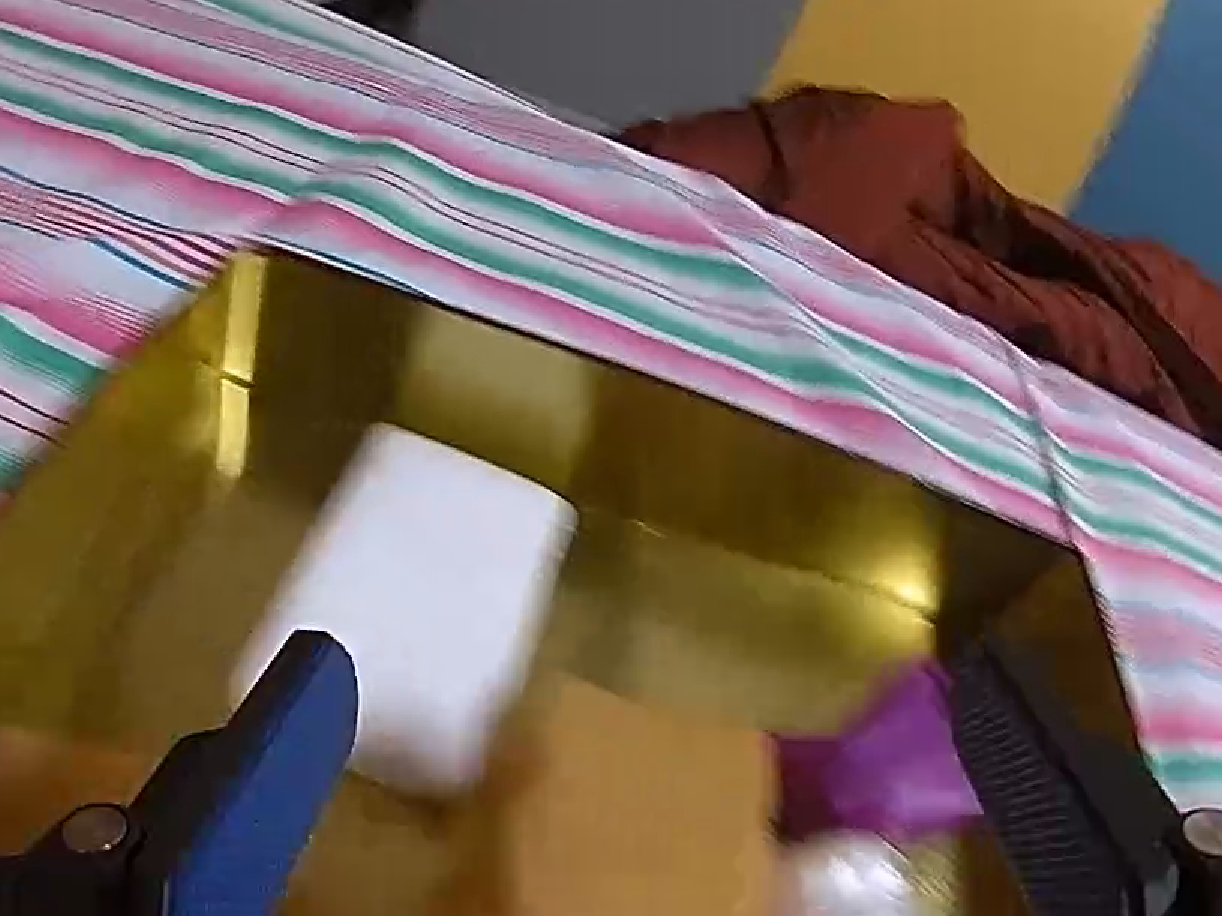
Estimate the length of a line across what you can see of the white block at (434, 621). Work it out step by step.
True size ≈ 6.1 cm
Opposite edges: (298, 557), (527, 665)
Size in pixels = √((527 - 298)² + (665 - 557)²) = 253 px
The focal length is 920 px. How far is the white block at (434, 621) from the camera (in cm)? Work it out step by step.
Distance from the camera = focal length · true size / size in pixels = 920 · 6.1 / 253 = 22.2 cm
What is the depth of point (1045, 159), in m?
0.953
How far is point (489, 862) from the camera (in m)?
0.151
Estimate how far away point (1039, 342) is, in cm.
57.5
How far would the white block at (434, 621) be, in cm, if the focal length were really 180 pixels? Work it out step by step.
Distance from the camera = focal length · true size / size in pixels = 180 · 6.1 / 253 = 4.3 cm
